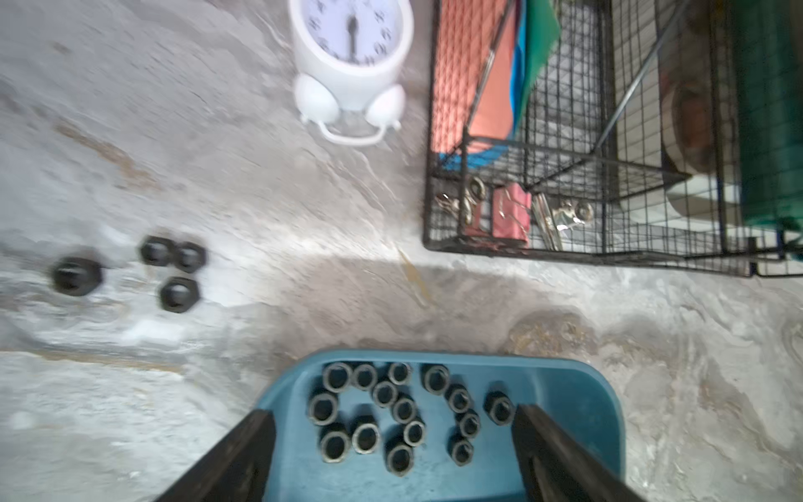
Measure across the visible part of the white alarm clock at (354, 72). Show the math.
Actual size ≈ 7.2 cm
Edge pixels: (299, 72), (398, 72)
Size in the image = 398 - 299 = 99 px
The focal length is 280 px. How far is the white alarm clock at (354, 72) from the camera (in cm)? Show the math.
Distance from the camera = focal length · actual size / size in the image = 280 · 7.2 / 99 = 20.4 cm
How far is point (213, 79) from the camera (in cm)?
20.5
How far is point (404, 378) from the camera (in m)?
0.21
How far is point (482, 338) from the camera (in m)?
0.24
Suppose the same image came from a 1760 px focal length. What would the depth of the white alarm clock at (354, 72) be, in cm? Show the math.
Distance from the camera = focal length · actual size / size in the image = 1760 · 7.2 / 99 = 128.0 cm
